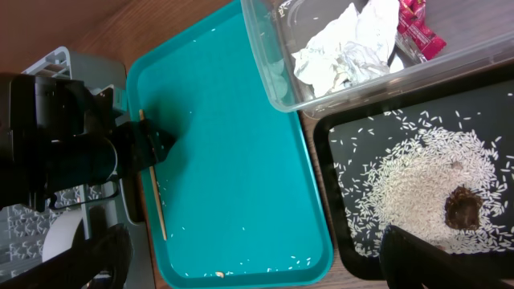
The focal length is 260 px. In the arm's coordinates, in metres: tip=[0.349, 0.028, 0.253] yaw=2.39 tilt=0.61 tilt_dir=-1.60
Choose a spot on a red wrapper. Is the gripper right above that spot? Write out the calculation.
Red wrapper: at (430, 43)
Where the gripper would land: (341, 175)
Error right in the picture ≈ 0.088 m
Error up in the picture ≈ 0.134 m
Picture right, in the arm's axes = (cos(yaw), sin(yaw)) = (cos(2.39), sin(2.39)) = (-0.731, 0.683)
Picture up, in the arm's axes = (-sin(yaw), cos(yaw)) = (-0.683, -0.731)
Move = error right × picture right + error up × picture up = 0.088 × (-0.731, 0.683) + 0.134 × (-0.683, -0.731) = (-0.156, -0.038) m
Goal = tip + move = (0.349, 0.028) + (-0.156, -0.038) = (0.193, -0.010) m
Distance to move = √((-0.156)² + (-0.038)²) = 0.161 m
Lined up (within 0.02 m)? 0.161 ≥ 0.02, so no
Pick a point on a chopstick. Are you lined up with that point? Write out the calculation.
Chopstick: at (159, 207)
Where the gripper would land: (341, 175)
Error right in the picture ≈ -0.305 m
Error up in the picture ≈ -0.072 m
Picture right, in the arm's axes = (cos(yaw), sin(yaw)) = (cos(2.39), sin(2.39)) = (-0.731, 0.683)
Picture up, in the arm's axes = (-sin(yaw), cos(yaw)) = (-0.683, -0.731)
Move = error right × picture right + error up × picture up = -0.305 × (-0.731, 0.683) + (-0.072) × (-0.683, -0.731) = (0.272, -0.156) m
Goal = tip + move = (0.349, 0.028) + (0.272, -0.156) = (0.621, -0.128) m
Distance to move = √(0.272² + (-0.156)²) = 0.314 m
Lined up (within 0.02 m)? 0.314 ≥ 0.02, so no
